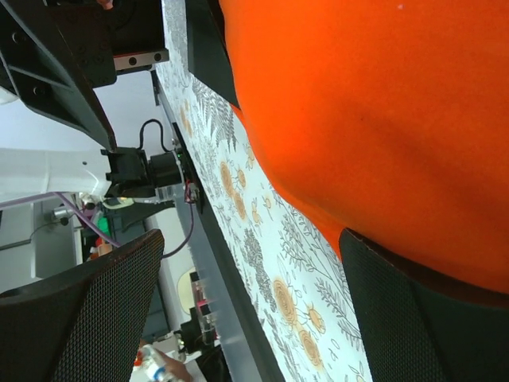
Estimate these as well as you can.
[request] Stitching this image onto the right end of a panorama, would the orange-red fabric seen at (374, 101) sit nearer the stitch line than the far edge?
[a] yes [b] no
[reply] b
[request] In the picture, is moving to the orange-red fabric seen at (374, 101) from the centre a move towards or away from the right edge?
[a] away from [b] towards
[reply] b
